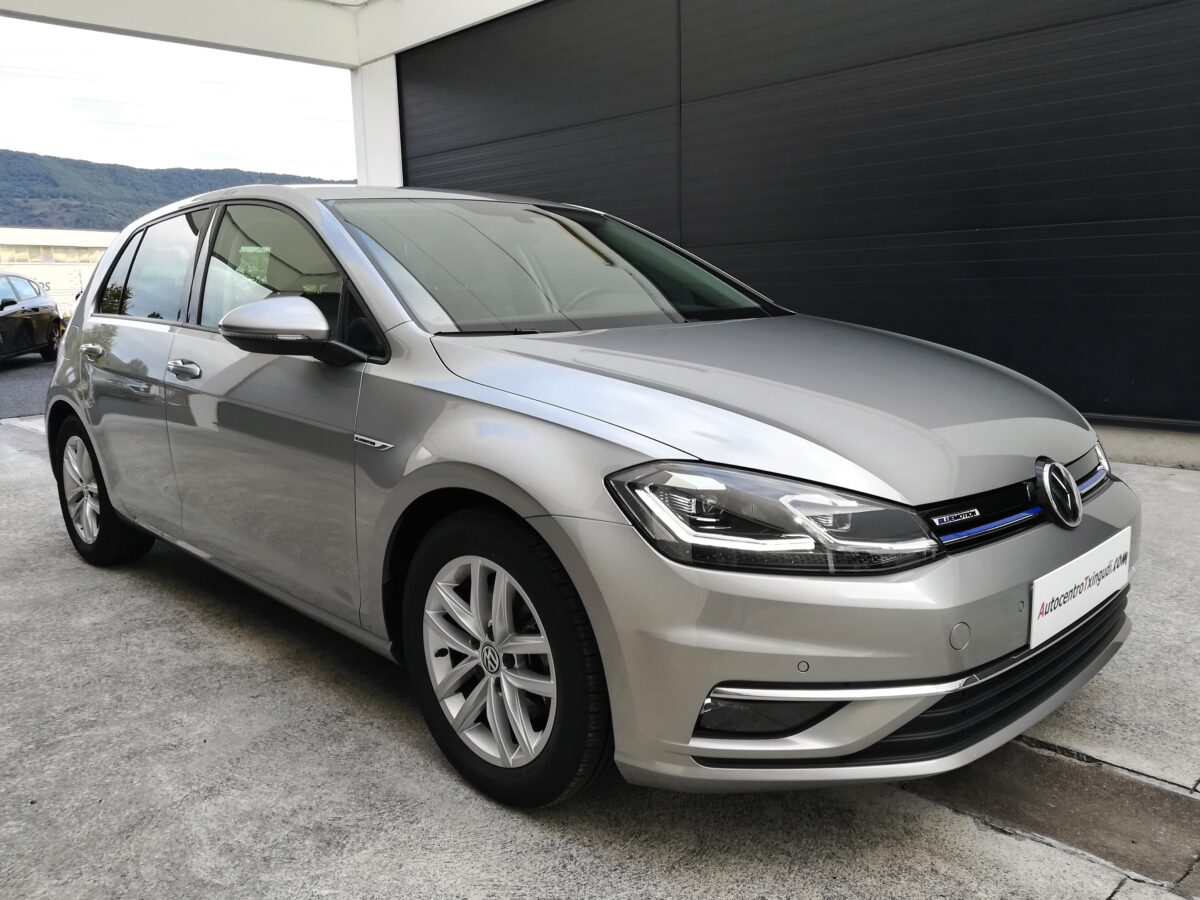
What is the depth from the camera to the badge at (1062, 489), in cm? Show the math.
Edge pixels: (1043, 458), (1071, 529)
Actual size across the line of sight ≈ 15.8 cm
Apparent size = √((1071 − 1043)² + (529 − 458)²) = 76 px
Focal length ≈ 900 px
Depth = focal length × actual size / apparent size = 900 × 15.8 / 76 = 187.1 cm
